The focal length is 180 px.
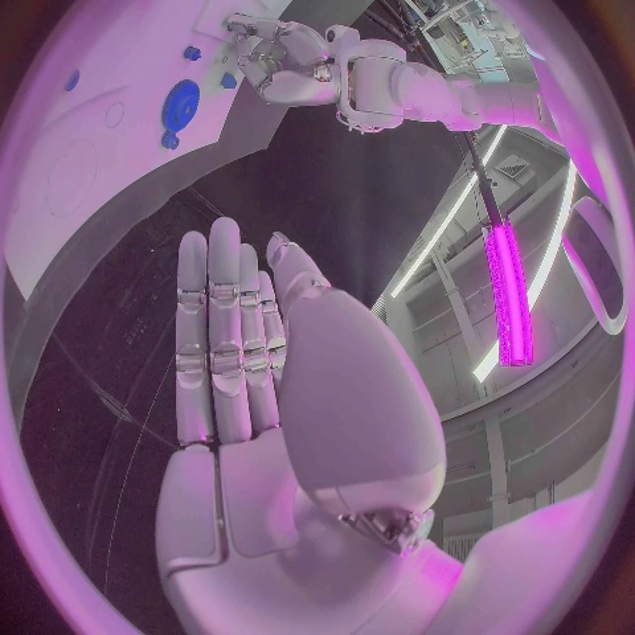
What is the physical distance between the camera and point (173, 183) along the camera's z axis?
23.5 centimetres

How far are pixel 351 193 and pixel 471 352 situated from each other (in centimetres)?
197.1

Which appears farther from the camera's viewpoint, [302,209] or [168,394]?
[302,209]

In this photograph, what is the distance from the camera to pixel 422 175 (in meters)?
0.97

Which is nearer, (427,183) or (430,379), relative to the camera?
(427,183)

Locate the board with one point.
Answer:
[78, 144]

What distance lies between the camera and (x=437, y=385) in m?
2.12

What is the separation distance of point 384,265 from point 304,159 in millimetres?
846

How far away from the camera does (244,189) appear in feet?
2.92

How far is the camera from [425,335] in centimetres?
248.6

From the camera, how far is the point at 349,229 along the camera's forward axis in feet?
3.73

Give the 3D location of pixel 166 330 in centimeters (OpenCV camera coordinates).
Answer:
(-59.4, 3.9, 59.1)

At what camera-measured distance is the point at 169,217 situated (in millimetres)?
644

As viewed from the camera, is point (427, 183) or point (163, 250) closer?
point (163, 250)

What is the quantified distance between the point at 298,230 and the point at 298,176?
0.899 feet

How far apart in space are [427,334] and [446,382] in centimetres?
68.4

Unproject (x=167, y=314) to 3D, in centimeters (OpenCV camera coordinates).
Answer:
(-60.2, -1.3, 60.7)

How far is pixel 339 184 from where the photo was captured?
972mm
